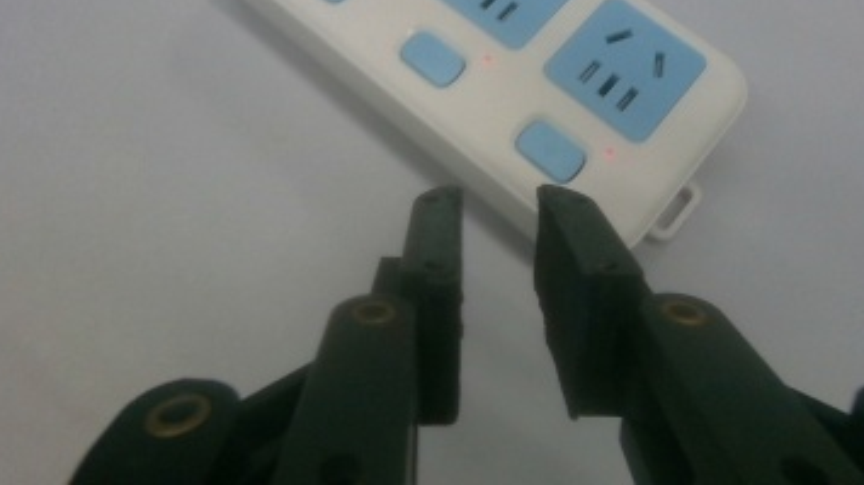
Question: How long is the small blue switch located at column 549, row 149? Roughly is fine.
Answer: roughly 2 cm

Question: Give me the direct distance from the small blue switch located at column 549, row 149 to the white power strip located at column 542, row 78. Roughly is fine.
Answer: roughly 2 cm

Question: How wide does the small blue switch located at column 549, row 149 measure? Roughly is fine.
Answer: roughly 1 cm

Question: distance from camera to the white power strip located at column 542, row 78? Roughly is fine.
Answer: roughly 14 cm

